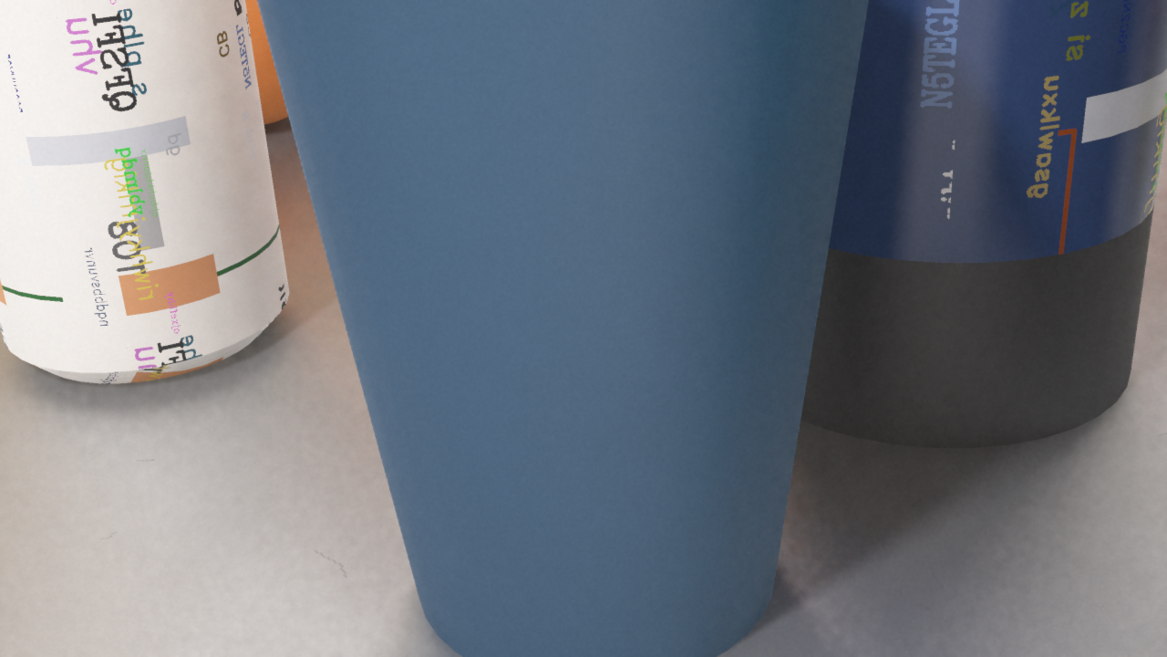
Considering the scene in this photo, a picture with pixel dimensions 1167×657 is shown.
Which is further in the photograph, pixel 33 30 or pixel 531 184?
pixel 33 30

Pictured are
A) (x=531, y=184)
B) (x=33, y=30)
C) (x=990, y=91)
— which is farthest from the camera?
(x=33, y=30)

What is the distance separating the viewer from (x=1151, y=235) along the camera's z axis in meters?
0.370

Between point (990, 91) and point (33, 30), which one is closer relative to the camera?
point (990, 91)

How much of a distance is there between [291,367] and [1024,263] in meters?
0.163

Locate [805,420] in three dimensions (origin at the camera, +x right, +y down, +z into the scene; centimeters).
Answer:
(4.6, 1.9, 29.1)

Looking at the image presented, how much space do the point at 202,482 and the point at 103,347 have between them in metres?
0.049

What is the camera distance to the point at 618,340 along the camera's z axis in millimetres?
186

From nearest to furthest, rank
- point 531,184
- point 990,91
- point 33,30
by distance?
point 531,184 → point 990,91 → point 33,30

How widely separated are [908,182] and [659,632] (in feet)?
0.317

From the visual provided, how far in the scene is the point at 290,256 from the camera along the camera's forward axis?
0.384 metres

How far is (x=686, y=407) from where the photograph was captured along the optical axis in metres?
0.195

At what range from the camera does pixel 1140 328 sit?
0.322m

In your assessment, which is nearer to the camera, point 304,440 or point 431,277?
point 431,277

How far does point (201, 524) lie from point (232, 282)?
7.0cm

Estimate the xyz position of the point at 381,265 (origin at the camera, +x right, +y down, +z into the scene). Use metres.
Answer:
(-0.027, -0.009, 0.190)

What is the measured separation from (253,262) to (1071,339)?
178 mm

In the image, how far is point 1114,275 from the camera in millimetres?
274

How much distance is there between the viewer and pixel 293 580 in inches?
9.84

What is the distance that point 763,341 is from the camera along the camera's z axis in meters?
0.197

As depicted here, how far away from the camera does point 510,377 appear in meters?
0.190

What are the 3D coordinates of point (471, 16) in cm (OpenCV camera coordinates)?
(-1.3, -3.6, 16.3)

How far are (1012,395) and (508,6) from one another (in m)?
0.155
